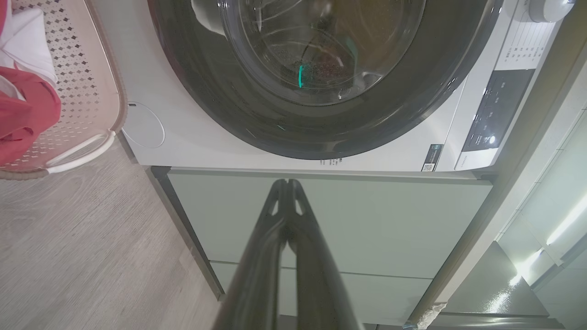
The depth of the surface at column 523, row 122 is 0.412 metres.
Seen from the camera, the surface at column 517, row 179 lies at a depth of 0.452 metres.
The distance from the camera to the surface at column 268, row 141 is 0.430 metres.
The surface at column 176, row 63 has a depth from the camera of 0.365 metres.
